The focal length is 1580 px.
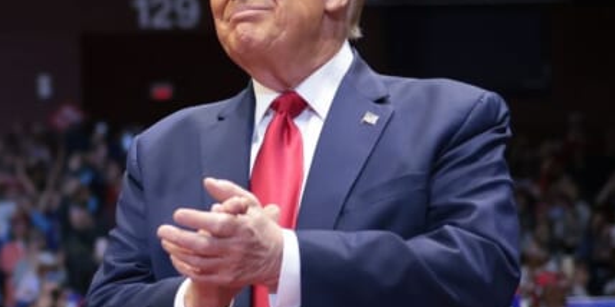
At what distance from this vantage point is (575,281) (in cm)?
1096

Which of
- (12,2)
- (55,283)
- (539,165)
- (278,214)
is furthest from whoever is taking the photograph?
(12,2)

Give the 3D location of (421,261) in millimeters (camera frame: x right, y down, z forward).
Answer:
(145, 137, 2010)

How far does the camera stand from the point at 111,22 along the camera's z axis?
55.6 feet

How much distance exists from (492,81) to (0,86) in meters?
5.18

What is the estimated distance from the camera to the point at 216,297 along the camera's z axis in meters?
2.05

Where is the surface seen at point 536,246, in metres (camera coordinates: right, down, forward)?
(1.67, 0.68, 11.61)

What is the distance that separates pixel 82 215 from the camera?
12070 millimetres

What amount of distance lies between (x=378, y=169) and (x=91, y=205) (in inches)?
420

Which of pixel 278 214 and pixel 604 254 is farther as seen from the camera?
pixel 604 254

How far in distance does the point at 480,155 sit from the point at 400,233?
167 mm

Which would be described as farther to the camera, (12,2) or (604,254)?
(12,2)

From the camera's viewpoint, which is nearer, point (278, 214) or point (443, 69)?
point (278, 214)

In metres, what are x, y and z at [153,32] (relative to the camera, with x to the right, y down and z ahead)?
(-1.66, -1.31, 16.98)

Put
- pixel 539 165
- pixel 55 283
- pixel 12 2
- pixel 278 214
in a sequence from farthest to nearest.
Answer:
1. pixel 12 2
2. pixel 539 165
3. pixel 55 283
4. pixel 278 214

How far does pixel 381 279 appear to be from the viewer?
78.3 inches

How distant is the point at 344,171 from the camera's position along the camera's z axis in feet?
6.95

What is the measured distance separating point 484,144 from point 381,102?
0.52 ft

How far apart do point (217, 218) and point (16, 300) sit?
9.20m

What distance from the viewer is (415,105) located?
7.31ft

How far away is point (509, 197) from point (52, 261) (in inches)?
364

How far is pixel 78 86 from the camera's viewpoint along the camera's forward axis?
1680 centimetres

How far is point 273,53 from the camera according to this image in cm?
219
